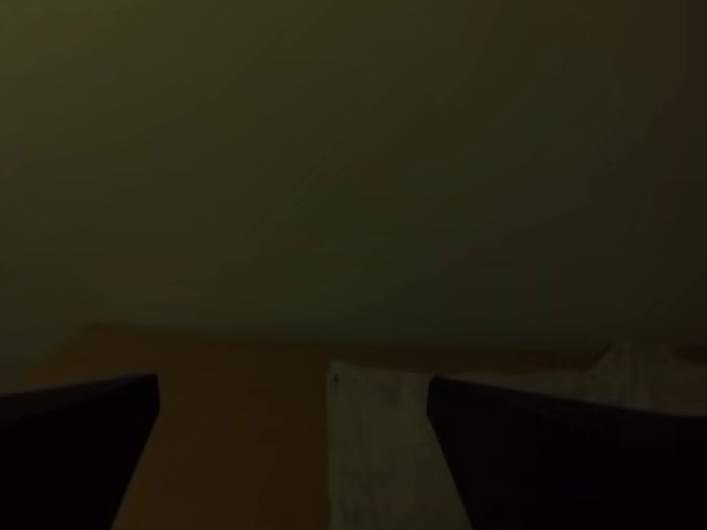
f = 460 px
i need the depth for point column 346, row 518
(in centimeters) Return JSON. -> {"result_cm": 25.0}
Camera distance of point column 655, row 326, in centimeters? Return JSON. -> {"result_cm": 68.4}
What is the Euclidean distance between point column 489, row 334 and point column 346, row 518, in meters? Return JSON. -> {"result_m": 0.428}
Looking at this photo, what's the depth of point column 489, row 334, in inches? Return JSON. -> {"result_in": 24.7}
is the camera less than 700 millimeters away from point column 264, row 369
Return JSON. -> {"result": true}
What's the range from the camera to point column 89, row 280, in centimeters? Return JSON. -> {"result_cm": 52.8}
